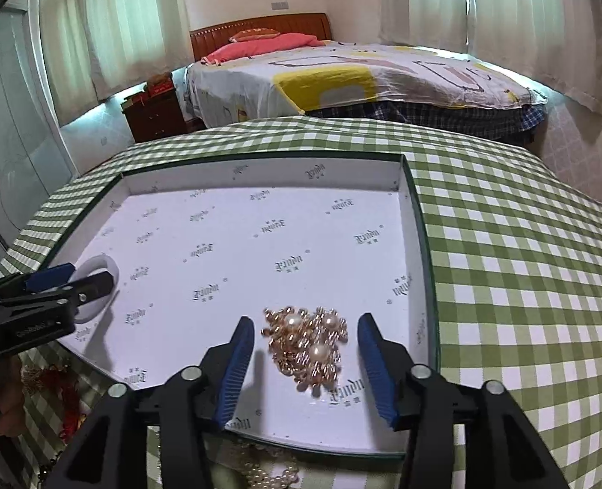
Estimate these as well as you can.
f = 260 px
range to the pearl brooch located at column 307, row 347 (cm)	12.4
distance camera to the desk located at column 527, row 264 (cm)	15.0
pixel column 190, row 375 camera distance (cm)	6.8
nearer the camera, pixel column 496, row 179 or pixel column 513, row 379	pixel column 513, row 379
